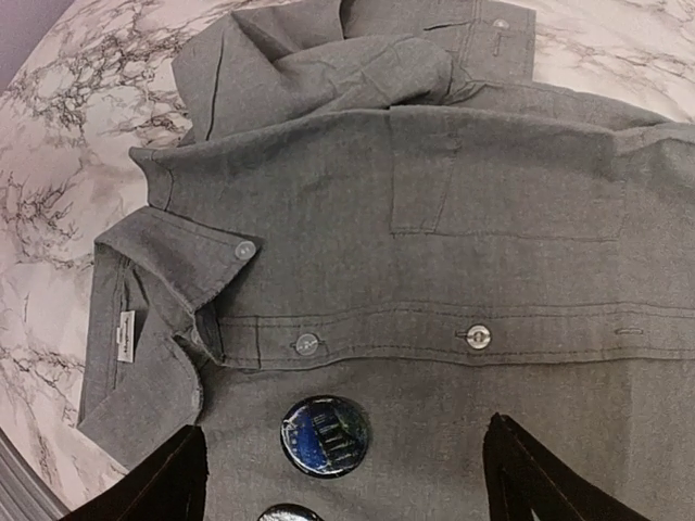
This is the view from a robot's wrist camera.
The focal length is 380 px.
> What is the depth gap between the gripper fingertips and the white label @ x=126, y=330, along the approach direction only?
10.7 cm
> What is the depth gap between the gripper fingertips and the white button @ x=479, y=337, along the approach direction only?
7.6 cm
> What is the depth gap between the gripper fingertips and the pale button @ x=244, y=250, along the approach direction only?
12.3 cm
> What is the depth gap between the gripper fingertips and the garment @ x=377, y=192, along the approach direction only?
14.0 cm
> Sighting down the gripper, is the garment @ x=377, y=192 within 5 cm of that line? Reply YES or NO.
YES
> Should you shift left or right to be lined up with the white button @ x=479, y=337?
Right
> Compute the x-y correction (end-effector frame, no approach) needed to point the gripper at the pale button @ x=244, y=250.
5.2 cm left, 0.2 cm up
